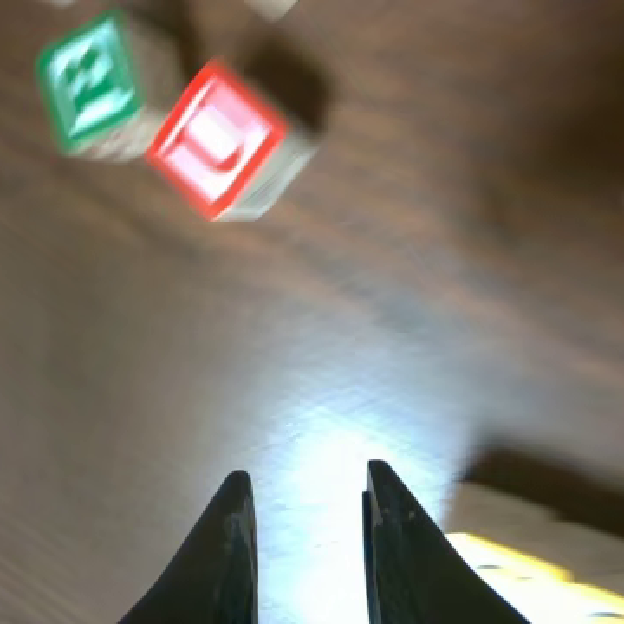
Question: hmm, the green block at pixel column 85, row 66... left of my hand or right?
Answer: left

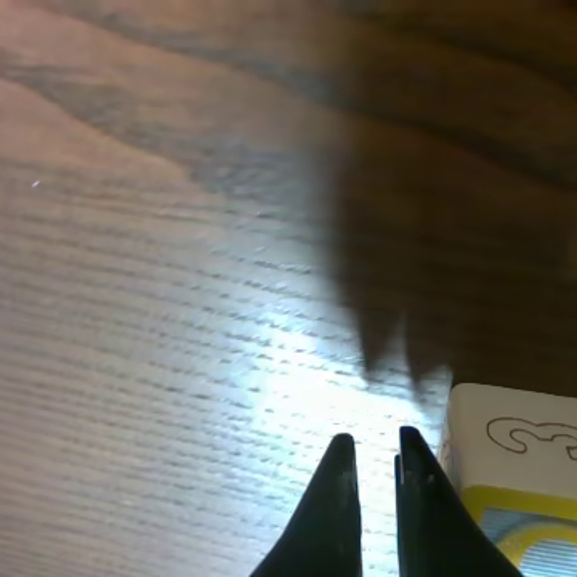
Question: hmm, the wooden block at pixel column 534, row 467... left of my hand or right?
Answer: right

